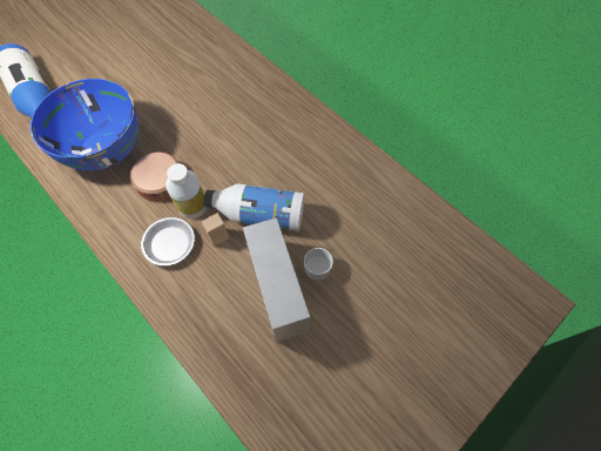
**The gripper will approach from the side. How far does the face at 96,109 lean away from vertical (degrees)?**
approximately 32 degrees

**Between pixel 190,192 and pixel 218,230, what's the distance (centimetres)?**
approximately 7.4 centimetres

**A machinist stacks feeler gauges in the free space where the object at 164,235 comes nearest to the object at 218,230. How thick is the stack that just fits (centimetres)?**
approximately 2.0 centimetres

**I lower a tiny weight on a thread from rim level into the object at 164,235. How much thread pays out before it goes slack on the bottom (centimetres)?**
approximately 1.2 centimetres

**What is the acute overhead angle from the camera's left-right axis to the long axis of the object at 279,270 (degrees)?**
approximately 72 degrees

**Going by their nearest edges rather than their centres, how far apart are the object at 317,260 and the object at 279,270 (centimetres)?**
approximately 2.3 centimetres

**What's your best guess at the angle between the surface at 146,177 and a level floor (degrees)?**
approximately 0 degrees

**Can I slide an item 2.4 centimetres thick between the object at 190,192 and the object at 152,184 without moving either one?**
no

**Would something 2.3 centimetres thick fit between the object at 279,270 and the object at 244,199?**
no

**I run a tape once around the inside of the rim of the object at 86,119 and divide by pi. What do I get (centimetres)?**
approximately 16.5 centimetres

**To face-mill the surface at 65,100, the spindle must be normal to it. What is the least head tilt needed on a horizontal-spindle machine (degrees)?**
approximately 10 degrees

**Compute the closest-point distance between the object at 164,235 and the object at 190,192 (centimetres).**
approximately 1.1 centimetres

